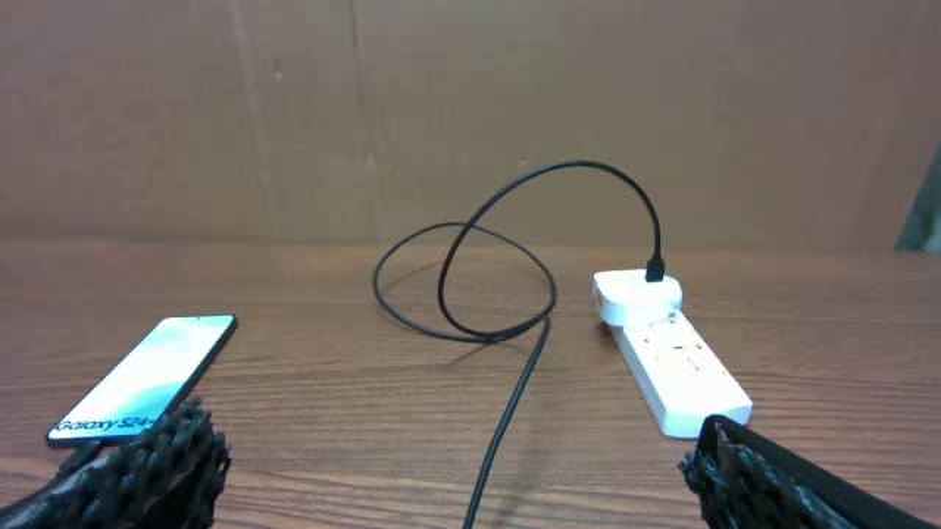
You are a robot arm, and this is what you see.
How far must you still advance to be level with the white socket strip near column 668, row 348? Reply in plain English.
Looks like 9.7 inches.
Please report the left/right offset of the white socket strip near column 668, row 348 from the gripper. Reply in plain English.
6.3 inches right.
